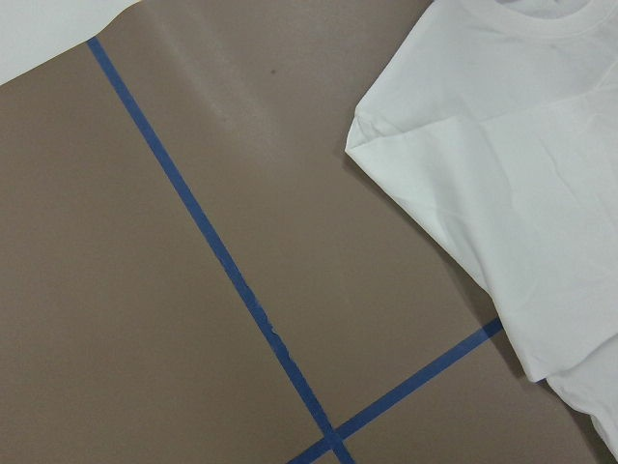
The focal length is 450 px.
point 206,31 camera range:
40.7 cm.
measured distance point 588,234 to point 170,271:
34.7 cm.
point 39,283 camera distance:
36.0 cm.
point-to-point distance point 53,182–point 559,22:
47.6 cm.
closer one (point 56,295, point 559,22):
Point 56,295.
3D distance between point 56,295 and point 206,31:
26.1 cm.
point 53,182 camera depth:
37.6 cm.
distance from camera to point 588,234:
37.4 cm.
